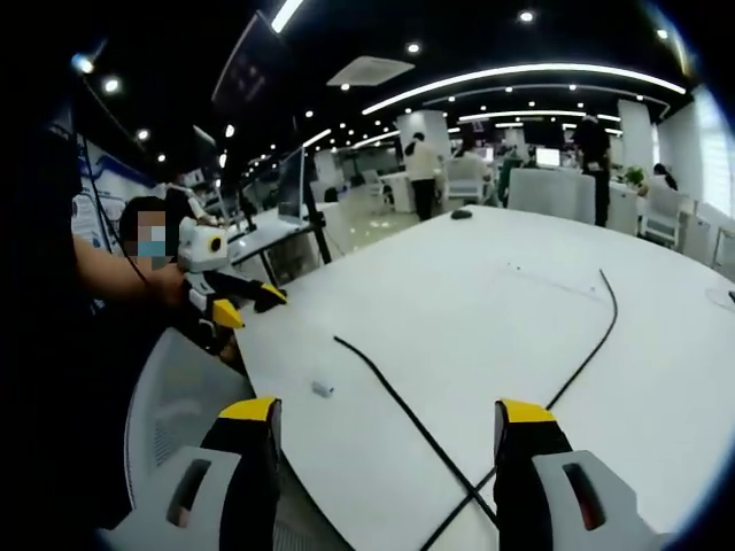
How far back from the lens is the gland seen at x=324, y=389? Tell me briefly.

In camera coordinates, the gland seen at x=324, y=389 has a depth of 32.7 centimetres.

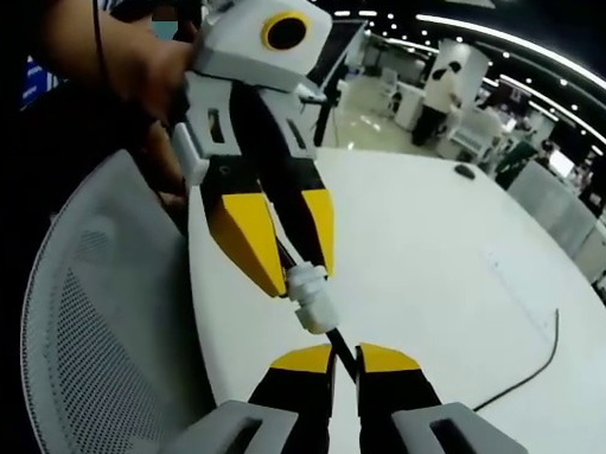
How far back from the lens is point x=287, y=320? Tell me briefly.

In camera coordinates, point x=287, y=320 has a depth of 29.8 centimetres.

